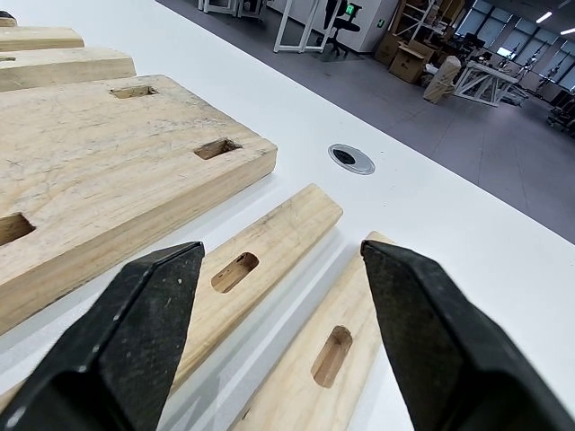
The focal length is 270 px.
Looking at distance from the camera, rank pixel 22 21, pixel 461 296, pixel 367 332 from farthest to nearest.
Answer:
pixel 22 21
pixel 367 332
pixel 461 296

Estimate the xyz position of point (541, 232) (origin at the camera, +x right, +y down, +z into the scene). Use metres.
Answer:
(0.324, 0.000, 0.344)

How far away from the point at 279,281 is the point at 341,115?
33.4 cm

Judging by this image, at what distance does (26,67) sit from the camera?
21.1 centimetres

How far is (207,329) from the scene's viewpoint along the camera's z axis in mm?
120

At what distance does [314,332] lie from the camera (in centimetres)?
13.5

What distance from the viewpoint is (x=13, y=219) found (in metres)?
0.116

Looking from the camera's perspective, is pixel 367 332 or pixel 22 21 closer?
pixel 367 332

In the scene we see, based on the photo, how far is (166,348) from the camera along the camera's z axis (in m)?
0.072

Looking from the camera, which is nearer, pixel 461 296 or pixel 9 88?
pixel 461 296

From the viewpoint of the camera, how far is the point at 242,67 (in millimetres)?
412

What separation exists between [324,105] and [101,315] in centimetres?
42.2

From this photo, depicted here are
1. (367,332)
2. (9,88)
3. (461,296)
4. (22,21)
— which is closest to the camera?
(461,296)

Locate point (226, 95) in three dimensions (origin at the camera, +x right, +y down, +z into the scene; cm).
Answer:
(-7.1, -16.6, 33.2)

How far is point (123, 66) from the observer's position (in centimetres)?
26.5

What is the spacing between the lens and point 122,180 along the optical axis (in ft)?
0.491

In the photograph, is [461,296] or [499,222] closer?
[461,296]

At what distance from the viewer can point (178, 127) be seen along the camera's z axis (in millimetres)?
204

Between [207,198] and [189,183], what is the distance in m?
0.019

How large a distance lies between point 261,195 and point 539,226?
0.371 metres

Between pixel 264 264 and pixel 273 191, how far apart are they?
9.6 cm

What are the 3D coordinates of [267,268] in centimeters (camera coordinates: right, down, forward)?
(-1.0, 2.1, 15.1)

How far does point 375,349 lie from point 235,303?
0.074m
